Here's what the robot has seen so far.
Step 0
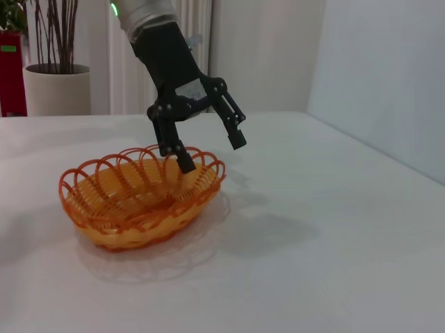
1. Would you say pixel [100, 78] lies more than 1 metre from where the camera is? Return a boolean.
true
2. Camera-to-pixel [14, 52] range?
Pixel [14, 52] sits 2.35 metres from the camera.
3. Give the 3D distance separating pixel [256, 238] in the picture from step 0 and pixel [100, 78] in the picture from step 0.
The actual distance between pixel [256, 238] in the picture from step 0 and pixel [100, 78] in the picture from step 0 is close to 1.69 metres.
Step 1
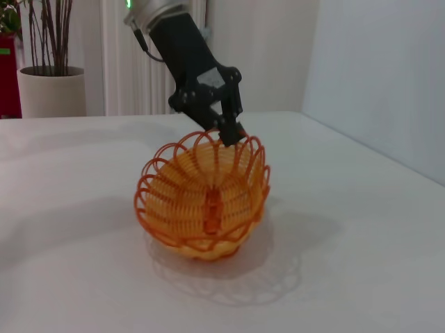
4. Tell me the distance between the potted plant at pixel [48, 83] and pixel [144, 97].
Pixel [144, 97] lies at a distance from the potted plant at pixel [48, 83] of about 0.43 metres.
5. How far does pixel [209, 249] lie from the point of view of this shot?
Seen from the camera, pixel [209, 249] lies at a depth of 0.34 metres.
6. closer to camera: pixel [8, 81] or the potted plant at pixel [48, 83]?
For pixel [8, 81] versus the potted plant at pixel [48, 83], closer to the camera is the potted plant at pixel [48, 83].
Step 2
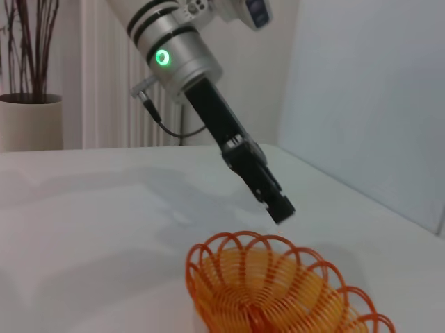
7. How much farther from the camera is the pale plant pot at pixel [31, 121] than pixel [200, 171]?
Taking pixel [200, 171] as the reference, the pale plant pot at pixel [31, 121] is farther away by 1.15 metres.
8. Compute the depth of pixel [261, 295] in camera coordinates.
The range from the camera to pixel [261, 295] is 0.36 metres.
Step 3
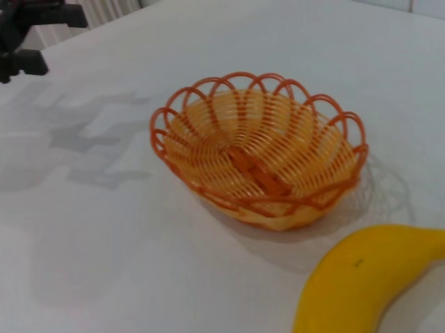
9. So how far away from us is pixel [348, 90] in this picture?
By my estimate, pixel [348, 90] is 0.42 metres from the camera.
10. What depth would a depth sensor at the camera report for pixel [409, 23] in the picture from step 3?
From where the picture was taken, pixel [409, 23] in the picture from step 3 is about 0.50 metres away.
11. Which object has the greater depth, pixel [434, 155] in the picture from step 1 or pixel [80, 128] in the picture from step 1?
Seen from the camera, of pixel [434, 155] in the picture from step 1 and pixel [80, 128] in the picture from step 1 the further one is pixel [80, 128] in the picture from step 1.
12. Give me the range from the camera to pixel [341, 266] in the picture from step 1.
The image puts pixel [341, 266] in the picture from step 1 at a depth of 0.37 metres.
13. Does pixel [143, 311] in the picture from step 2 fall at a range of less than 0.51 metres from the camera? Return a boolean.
true
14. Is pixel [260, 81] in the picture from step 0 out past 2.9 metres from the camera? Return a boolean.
false
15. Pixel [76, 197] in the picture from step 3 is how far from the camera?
Seen from the camera, pixel [76, 197] in the picture from step 3 lies at a depth of 0.38 metres.
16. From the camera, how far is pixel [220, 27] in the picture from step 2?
Pixel [220, 27] in the picture from step 2 sits 1.47 metres from the camera.
